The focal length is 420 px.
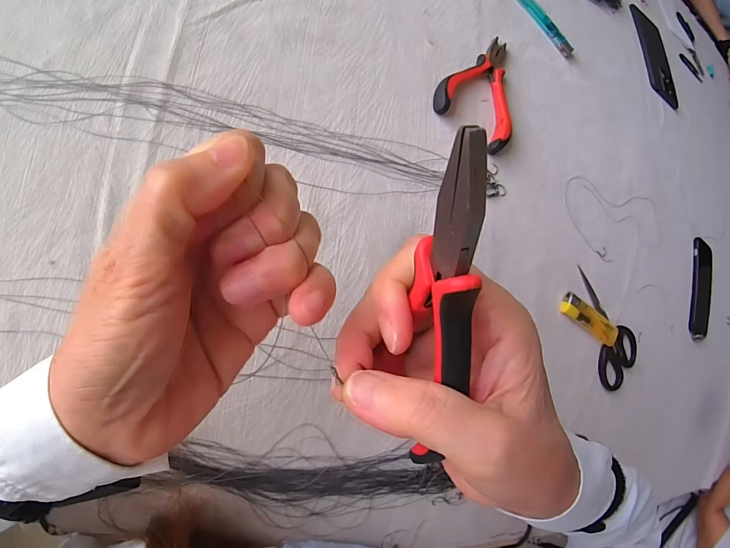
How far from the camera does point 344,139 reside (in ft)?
0.912

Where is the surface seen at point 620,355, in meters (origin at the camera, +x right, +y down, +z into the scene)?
(0.276, 0.075, 0.376)

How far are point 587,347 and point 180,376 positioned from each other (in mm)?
371

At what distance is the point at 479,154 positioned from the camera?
0.097 metres

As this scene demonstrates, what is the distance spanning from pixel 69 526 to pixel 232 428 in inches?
6.14

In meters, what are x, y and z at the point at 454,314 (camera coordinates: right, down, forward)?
(0.026, 0.011, 0.120)

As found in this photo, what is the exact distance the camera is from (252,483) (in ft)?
0.813

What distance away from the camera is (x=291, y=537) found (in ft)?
0.839

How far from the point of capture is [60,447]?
9.6 centimetres

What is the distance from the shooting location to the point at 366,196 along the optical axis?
28.3cm

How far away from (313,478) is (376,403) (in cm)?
17.7

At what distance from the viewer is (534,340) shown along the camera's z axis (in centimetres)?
13.7

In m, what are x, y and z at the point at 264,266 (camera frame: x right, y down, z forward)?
(-0.029, -0.002, 0.117)

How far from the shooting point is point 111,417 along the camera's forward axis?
0.098 m

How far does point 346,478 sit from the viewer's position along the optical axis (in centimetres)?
27.1
